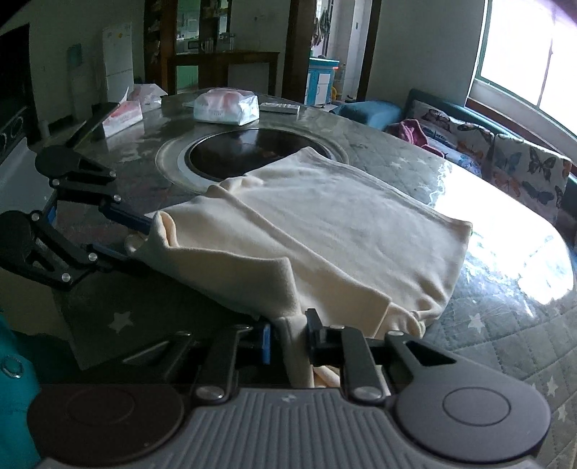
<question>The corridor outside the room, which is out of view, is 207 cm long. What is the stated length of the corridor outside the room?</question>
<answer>207 cm</answer>
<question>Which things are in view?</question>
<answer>A table, cream fabric, a black gripper, tissue packs, a blue sofa, patterned cushions and a window</answer>
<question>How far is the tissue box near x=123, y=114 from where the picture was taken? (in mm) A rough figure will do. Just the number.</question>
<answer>466</answer>
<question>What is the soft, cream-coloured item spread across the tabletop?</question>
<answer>A piece of fabric</answer>
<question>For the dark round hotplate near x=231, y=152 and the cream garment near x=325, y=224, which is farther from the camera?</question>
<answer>dark round hotplate</answer>
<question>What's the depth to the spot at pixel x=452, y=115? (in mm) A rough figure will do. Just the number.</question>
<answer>1399</answer>
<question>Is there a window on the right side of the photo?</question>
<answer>Yes, a bright window is visible at the upper right.</answer>
